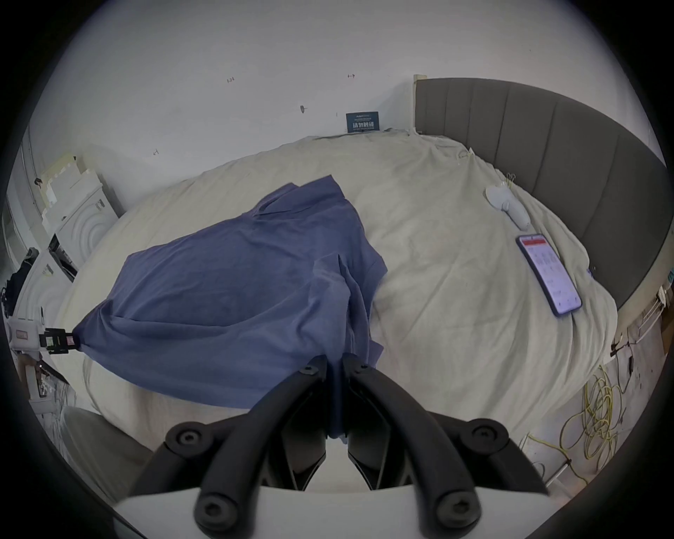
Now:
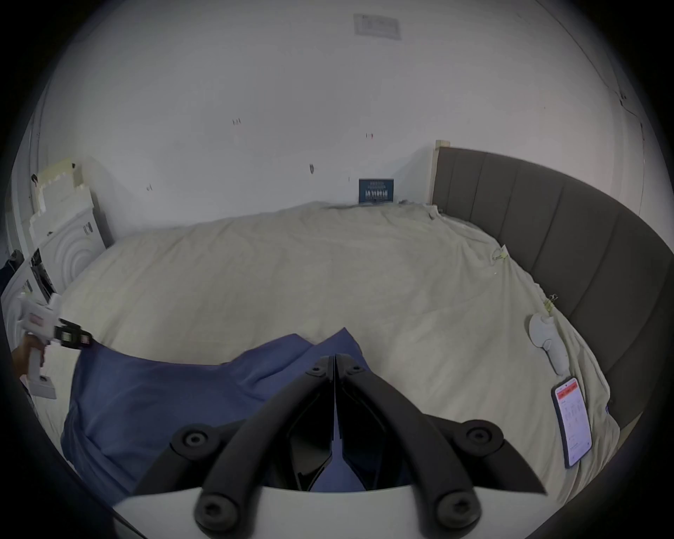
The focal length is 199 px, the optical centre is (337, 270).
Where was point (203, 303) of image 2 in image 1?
[221, 202]
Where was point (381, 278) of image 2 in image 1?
[357, 166]
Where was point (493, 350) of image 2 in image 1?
[448, 200]
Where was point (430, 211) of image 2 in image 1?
[409, 131]
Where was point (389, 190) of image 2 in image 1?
[375, 120]
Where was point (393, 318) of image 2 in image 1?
[363, 182]
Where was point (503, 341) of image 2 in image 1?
[459, 197]
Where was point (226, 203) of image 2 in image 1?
[229, 149]
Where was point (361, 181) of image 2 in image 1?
[348, 115]
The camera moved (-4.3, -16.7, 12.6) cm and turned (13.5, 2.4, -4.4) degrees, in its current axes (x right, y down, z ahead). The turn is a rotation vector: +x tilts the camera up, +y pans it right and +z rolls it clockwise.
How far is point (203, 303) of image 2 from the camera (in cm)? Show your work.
In image 1: (221, 202)
Lens distortion: too large to triangulate
Estimated depth: about 35.8 cm
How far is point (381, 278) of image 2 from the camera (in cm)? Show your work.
In image 1: (357, 166)
Lens distortion: too large to triangulate
Estimated depth: about 40.3 cm
